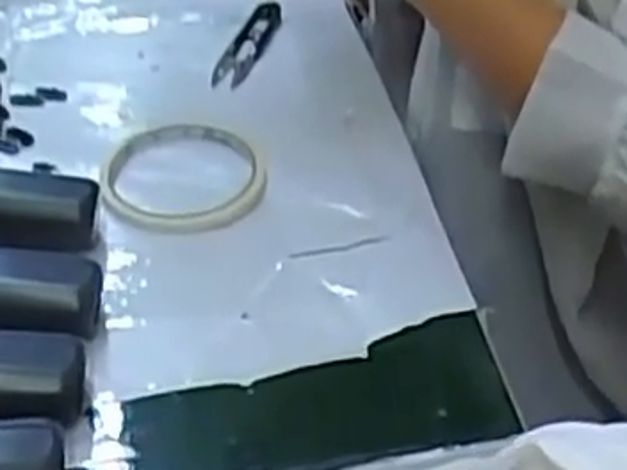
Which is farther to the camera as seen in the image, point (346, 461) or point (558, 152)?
point (558, 152)

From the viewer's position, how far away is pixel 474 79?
601mm

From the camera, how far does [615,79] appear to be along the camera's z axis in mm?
521

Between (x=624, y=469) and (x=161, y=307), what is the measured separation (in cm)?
26.6

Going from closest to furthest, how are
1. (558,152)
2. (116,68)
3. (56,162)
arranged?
(558,152), (56,162), (116,68)

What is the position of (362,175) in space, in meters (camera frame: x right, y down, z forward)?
(0.027, -0.032, 0.597)

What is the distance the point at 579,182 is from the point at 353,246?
4.65 inches

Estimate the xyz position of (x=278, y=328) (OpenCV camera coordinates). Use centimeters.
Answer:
(-1.6, 4.3, 50.8)

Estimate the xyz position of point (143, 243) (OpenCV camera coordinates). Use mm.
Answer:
(-83, 4, 546)

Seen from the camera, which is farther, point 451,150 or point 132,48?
point 132,48

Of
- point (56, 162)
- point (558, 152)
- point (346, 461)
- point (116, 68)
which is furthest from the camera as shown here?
point (116, 68)

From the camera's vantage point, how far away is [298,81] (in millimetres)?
681

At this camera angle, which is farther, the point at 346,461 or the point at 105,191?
the point at 105,191

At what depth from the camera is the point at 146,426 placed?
455 millimetres

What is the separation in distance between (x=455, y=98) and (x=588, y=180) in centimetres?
10.1

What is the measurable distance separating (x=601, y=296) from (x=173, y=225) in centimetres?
25.3

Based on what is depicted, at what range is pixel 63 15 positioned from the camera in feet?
2.37

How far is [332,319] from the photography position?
1.696 feet

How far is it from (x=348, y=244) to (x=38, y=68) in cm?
24.3

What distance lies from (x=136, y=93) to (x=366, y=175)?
15.5cm

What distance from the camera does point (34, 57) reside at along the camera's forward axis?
27.14 inches

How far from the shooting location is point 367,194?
583 millimetres

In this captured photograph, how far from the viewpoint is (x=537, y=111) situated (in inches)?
20.57
